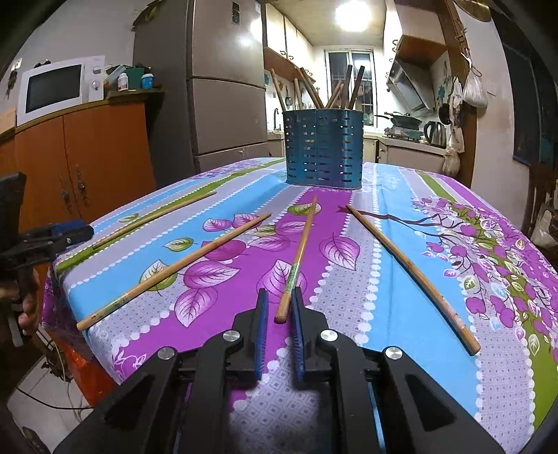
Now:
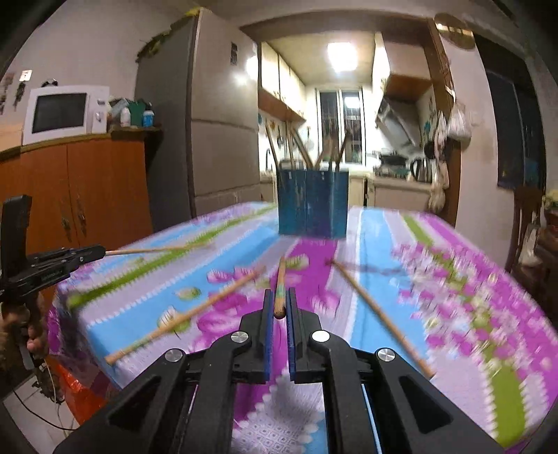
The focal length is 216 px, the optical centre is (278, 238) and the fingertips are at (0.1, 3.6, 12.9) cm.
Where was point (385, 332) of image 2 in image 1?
[419, 290]
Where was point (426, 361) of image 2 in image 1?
[469, 330]
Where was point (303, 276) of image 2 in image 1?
[314, 223]
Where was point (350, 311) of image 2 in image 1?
[372, 264]
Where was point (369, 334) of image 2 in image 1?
[399, 293]
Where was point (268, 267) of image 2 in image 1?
[274, 214]
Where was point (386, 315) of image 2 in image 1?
[416, 270]
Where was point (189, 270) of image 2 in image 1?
[184, 221]
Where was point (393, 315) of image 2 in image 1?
[425, 270]
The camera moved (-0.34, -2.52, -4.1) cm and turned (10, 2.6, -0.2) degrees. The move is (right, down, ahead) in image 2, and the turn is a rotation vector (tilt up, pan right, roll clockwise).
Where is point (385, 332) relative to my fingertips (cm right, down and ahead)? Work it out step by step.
In image 1: (419, 290)
Lens distortion: too large to triangulate
Depth ≈ 16.3 cm
Right of the camera ≈ 9.7 cm
Down from the camera ≈ 8.5 cm
Offset = (right, down, depth) - fingertips = (9.7, 8.5, 16.3) - (0.1, 3.6, 12.9) = (9.6, 4.9, 3.4) cm
Between the fingers? no
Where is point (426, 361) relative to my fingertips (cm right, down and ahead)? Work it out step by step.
In image 1: (469, 330)
Lens distortion: too large to triangulate
Depth ≈ 11.9 cm
Right of the camera ≈ 11.8 cm
Down from the camera ≈ 9.8 cm
Offset = (right, down, depth) - fingertips = (11.8, 9.8, 11.9) - (0.1, 3.6, 12.9) = (11.7, 6.2, -1.0) cm
Between the fingers? no
